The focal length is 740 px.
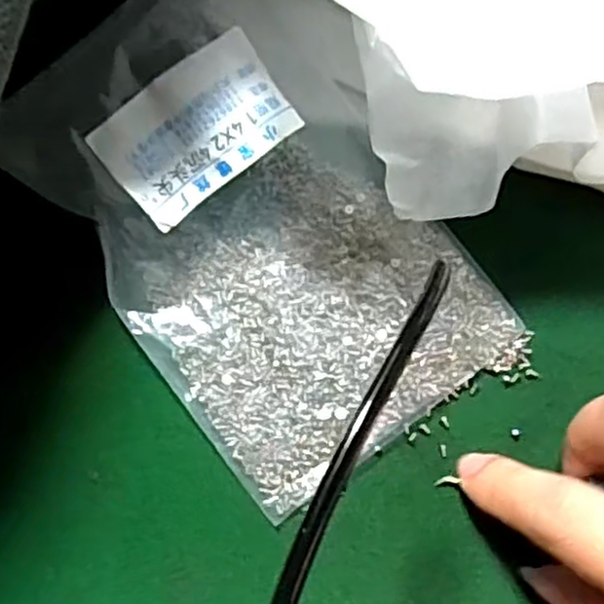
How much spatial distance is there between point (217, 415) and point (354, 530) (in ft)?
0.168

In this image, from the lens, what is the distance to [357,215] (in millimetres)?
215

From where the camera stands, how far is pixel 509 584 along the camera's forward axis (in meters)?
0.205

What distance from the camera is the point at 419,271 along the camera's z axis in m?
0.212

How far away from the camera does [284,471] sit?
0.206m

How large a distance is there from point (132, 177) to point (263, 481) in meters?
0.089

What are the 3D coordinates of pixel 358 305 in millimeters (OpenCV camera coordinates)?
(16, 1, 209)

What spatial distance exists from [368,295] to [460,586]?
0.088 m

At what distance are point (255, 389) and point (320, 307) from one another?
0.029 meters

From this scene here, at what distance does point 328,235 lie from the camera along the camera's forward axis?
215mm

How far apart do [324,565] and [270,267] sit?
0.088 m

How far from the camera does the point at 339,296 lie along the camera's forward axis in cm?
20.9

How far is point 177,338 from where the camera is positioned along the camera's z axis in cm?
20.8

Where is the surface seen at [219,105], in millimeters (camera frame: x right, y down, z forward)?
(-21, -49, 195)

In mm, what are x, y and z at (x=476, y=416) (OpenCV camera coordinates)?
(51, 34, 214)

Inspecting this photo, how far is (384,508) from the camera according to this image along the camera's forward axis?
0.209m

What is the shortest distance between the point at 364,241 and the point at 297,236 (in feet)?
0.065

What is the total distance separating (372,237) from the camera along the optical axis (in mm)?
213
